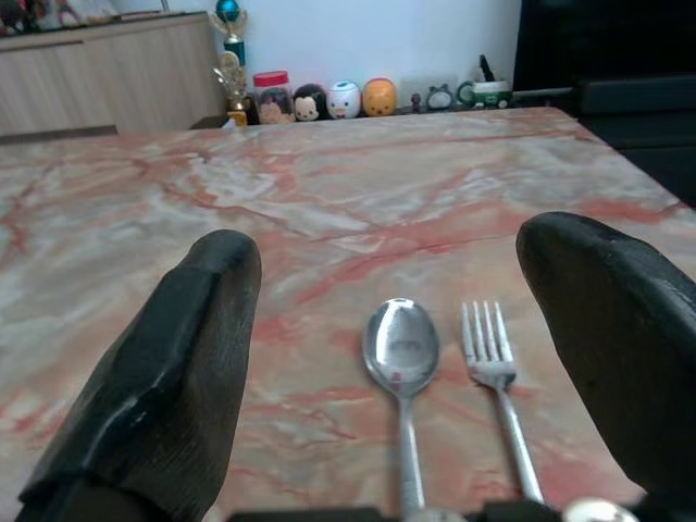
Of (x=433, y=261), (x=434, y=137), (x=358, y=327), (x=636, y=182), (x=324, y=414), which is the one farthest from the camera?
(x=434, y=137)

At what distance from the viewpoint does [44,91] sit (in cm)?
84.7

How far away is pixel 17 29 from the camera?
0.90m

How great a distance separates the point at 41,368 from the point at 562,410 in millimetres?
297

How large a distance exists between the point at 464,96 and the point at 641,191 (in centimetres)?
100.7

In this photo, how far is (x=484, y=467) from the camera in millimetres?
182

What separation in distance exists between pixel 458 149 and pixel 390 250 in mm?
257

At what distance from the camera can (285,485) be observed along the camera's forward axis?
0.18 metres

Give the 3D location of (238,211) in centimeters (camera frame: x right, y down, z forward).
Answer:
(-10.7, -4.9, 43.5)

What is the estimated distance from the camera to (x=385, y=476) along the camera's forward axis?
0.18m

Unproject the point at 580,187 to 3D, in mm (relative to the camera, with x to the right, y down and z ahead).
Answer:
(227, -69, 409)

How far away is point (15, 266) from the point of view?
15.04 inches

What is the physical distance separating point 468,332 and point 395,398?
0.06 metres

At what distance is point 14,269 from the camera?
0.38 metres

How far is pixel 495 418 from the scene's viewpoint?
0.661 feet

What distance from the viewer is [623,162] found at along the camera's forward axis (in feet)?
1.48

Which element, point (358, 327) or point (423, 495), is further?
point (358, 327)

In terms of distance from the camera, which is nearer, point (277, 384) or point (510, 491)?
point (510, 491)

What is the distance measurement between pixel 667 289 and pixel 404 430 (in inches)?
6.19

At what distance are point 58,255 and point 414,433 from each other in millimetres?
363

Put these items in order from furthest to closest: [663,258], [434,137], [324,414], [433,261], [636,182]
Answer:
[434,137], [636,182], [433,261], [324,414], [663,258]

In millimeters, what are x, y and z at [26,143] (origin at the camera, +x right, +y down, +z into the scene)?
(-679, -250, 910)

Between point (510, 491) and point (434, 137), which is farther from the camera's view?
point (434, 137)
